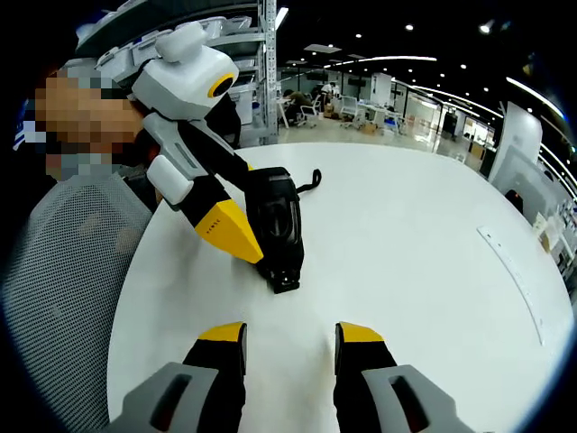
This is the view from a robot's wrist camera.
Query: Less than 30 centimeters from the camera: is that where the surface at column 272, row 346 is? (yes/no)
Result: Yes
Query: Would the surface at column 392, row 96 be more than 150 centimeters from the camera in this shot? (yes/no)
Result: Yes
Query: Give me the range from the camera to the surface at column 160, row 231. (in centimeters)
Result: Roughly 23 centimeters.
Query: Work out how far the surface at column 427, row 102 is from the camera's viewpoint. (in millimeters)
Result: Around 3372 millimeters.
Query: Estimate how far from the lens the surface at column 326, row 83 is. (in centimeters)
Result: I'd say 404 centimeters.
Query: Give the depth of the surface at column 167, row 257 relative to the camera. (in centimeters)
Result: That's 19 centimeters.
